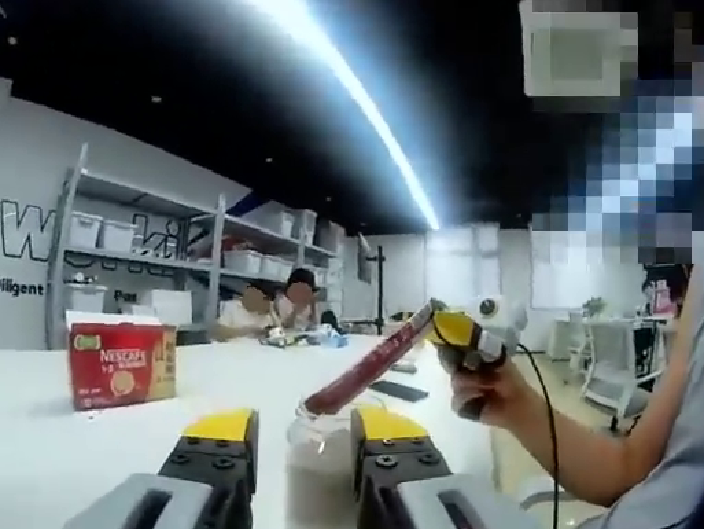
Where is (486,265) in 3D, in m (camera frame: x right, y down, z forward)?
(2.493, 0.003, 4.937)

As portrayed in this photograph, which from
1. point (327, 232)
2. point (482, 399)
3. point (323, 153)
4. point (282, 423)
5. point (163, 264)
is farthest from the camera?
point (327, 232)

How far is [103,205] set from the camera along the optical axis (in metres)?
1.883

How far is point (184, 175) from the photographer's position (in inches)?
112.23

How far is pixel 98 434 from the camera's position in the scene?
0.249 meters

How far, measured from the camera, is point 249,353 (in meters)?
1.107

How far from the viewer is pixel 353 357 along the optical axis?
3.850ft

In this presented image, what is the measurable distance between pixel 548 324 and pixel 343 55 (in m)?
4.949

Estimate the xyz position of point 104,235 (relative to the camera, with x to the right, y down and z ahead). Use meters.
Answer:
(-1.803, -0.243, 1.554)

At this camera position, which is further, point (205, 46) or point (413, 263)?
point (413, 263)

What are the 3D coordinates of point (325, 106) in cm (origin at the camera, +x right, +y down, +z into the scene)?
(-18.9, -138.2, 225.9)

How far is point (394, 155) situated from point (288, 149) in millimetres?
1147

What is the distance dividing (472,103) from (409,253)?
3742 mm

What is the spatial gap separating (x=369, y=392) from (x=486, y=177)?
141.98 inches

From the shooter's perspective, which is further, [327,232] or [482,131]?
[327,232]

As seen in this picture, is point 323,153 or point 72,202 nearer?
point 72,202

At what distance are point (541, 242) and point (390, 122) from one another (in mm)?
3828

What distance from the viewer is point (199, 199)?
3077 millimetres

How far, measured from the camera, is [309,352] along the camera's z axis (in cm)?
127.5

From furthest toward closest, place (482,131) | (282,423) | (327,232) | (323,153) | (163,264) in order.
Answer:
(327,232)
(323,153)
(482,131)
(163,264)
(282,423)

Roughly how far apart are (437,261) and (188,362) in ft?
16.576

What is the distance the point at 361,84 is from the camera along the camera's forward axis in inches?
73.75

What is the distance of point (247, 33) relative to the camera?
1341 mm
